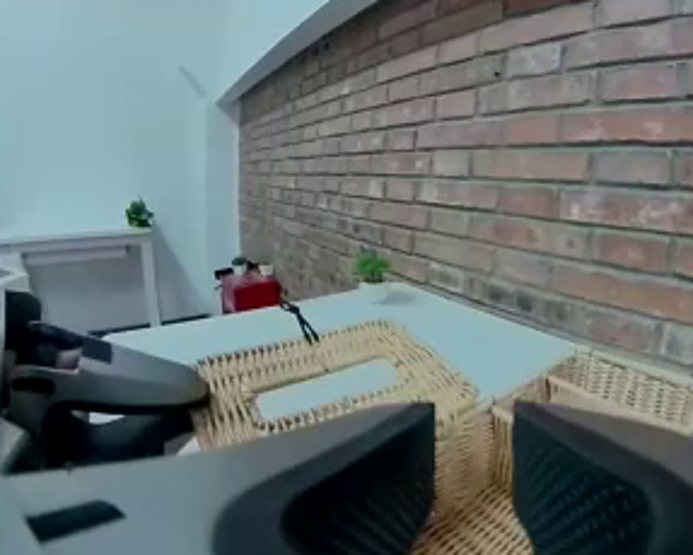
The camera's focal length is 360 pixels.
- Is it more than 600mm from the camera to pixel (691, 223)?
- no
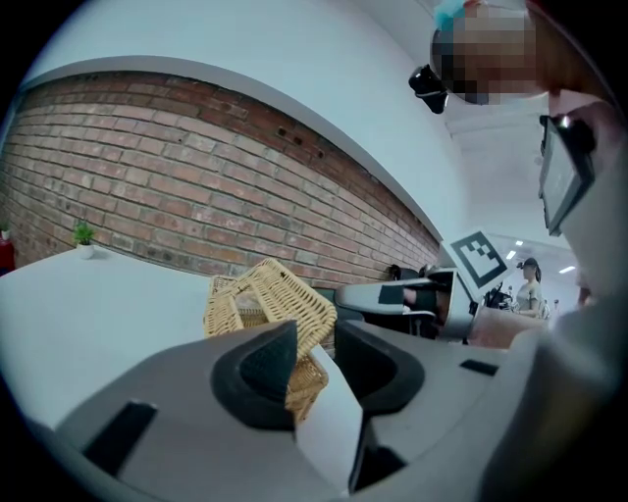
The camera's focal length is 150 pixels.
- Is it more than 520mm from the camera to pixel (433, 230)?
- yes
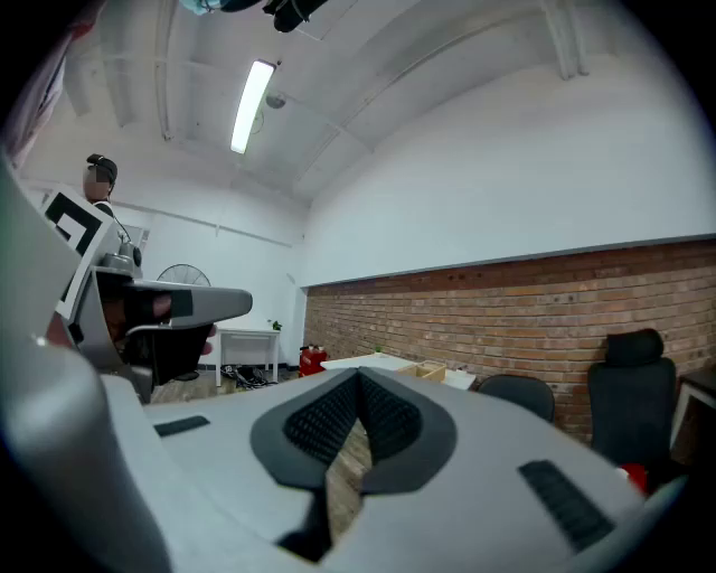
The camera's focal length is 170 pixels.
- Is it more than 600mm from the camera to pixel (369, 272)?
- yes
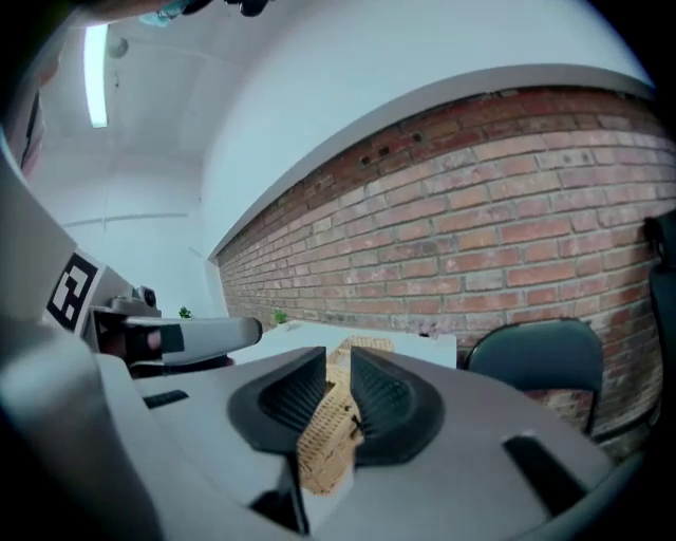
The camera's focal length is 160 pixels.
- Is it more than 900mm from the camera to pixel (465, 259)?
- no
